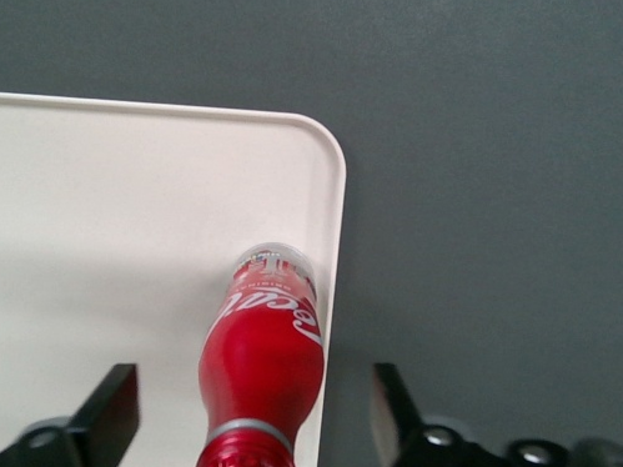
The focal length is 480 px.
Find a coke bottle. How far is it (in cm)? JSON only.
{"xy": [261, 366], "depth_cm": 16.1}
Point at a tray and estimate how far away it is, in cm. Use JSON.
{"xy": [61, 237], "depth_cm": 29.2}
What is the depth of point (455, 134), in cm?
28.6
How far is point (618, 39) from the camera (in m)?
0.277
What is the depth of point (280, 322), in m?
0.179
